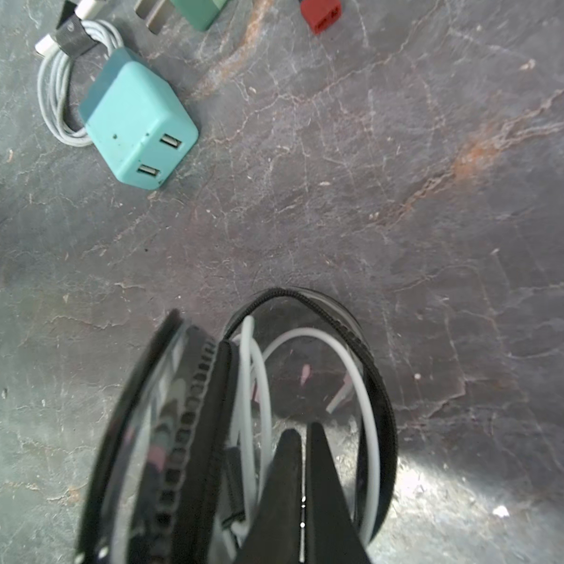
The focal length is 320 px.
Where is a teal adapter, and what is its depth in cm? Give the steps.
Pixel: (141, 130)
Opposite edges: (103, 158), (167, 83)
Span in the image = √((167 - 103)² + (158 - 83)²) = 99 px
Actual span ≈ 4.4 cm
Distance from the camera = focal length × actual span / span in the image = 320 × 4.4 / 99 = 14.2 cm
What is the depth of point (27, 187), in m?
0.216
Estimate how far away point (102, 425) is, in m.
0.184
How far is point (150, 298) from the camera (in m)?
0.170
